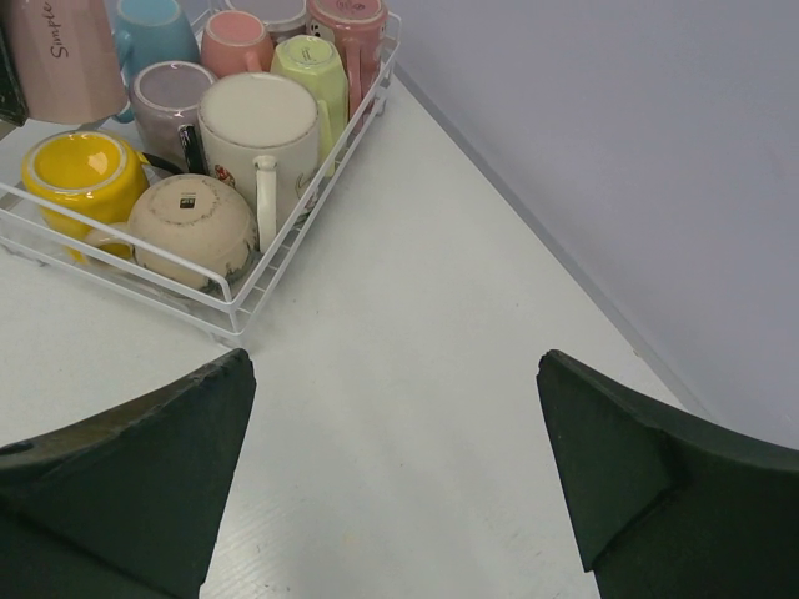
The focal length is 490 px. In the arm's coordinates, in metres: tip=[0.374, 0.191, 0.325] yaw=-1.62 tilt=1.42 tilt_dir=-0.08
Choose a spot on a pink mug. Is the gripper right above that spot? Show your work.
Pink mug: pixel (237, 43)
Where the gripper would land: (333, 508)
Error right in the image ≈ -0.130 m
Error up in the image ≈ 0.390 m
Image right, in the arm's axes = (cos(yaw), sin(yaw)) = (cos(-1.62), sin(-1.62)) = (-0.049, -0.999)
Image up, in the arm's axes = (-sin(yaw), cos(yaw)) = (0.999, -0.049)
Move = error right × image right + error up × image up = -0.130 × (-0.049, -0.999) + 0.390 × (0.999, -0.049) = (0.396, 0.111) m
Target = tip + move = (0.374, 0.191) + (0.396, 0.111) = (0.770, 0.302) m
Distance to move = √(0.396² + 0.111²) = 0.411 m
Lined up (within 0.02 m)? 0.411 ≥ 0.02, so no
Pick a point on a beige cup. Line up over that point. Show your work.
Beige cup: pixel (192, 217)
Where the gripper would land: (333, 508)
Error right in the image ≈ -0.129 m
Error up in the image ≈ 0.184 m
Image right, in the arm's axes = (cos(yaw), sin(yaw)) = (cos(-1.62), sin(-1.62)) = (-0.049, -0.999)
Image up, in the arm's axes = (-sin(yaw), cos(yaw)) = (0.999, -0.049)
Move = error right × image right + error up × image up = -0.129 × (-0.049, -0.999) + 0.184 × (0.999, -0.049) = (0.190, 0.120) m
Target = tip + move = (0.374, 0.191) + (0.190, 0.120) = (0.564, 0.311) m
Distance to move = √(0.190² + 0.120²) = 0.225 m
Lined up before the move (within 0.02 m)? 0.225 ≥ 0.02, so no
